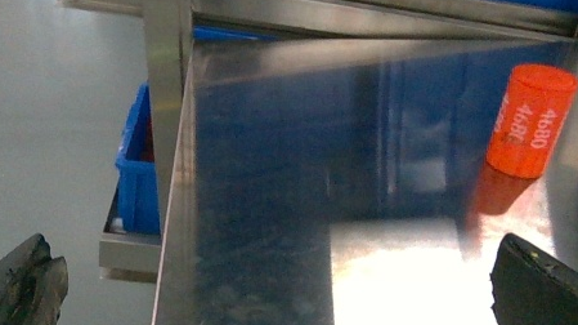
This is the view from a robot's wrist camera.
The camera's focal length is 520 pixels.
Guess the length of the orange capacitor near (538, 96). -> 91 mm
